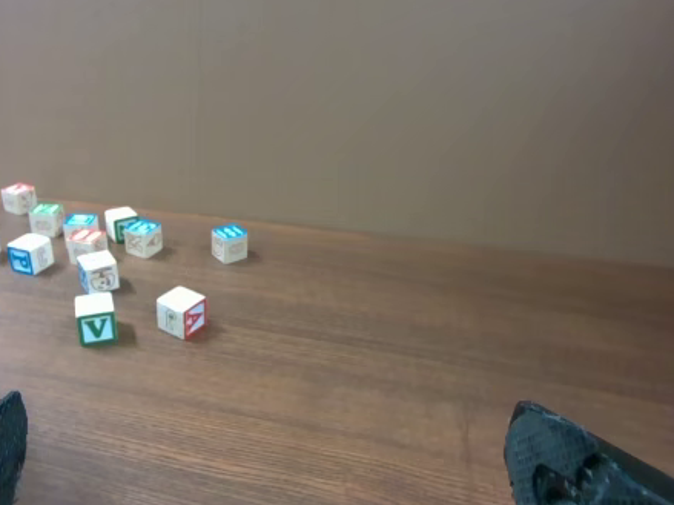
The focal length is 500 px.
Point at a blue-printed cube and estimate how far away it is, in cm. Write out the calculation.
Position in the image: (229, 235)
Edge pixels: (230, 224), (230, 263)
Span in the image = 263 - 224 = 39 px
Physical span ~ 4.1 cm
Depth = focal length * physical span / span in the image = 500 * 4.1 / 39 = 52.6 cm
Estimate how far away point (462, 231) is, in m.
0.59
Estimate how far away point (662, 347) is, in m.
0.42
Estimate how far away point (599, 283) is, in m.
0.52
